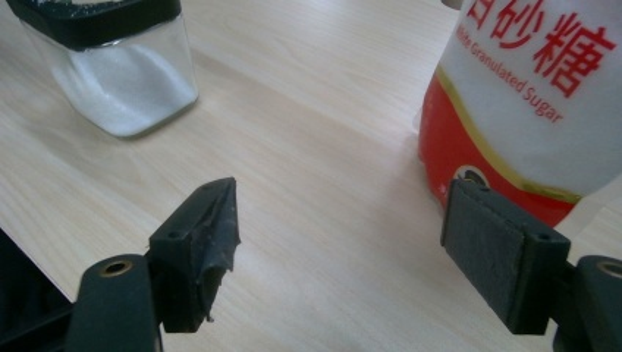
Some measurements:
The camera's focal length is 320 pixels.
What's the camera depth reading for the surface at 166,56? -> approx. 20.5 cm
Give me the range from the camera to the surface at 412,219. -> approx. 19.2 cm
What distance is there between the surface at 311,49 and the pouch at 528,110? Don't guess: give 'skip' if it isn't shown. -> approx. 22.2 cm
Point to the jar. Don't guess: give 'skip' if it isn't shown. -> 125,81
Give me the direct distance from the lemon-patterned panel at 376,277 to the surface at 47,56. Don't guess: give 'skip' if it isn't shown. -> skip
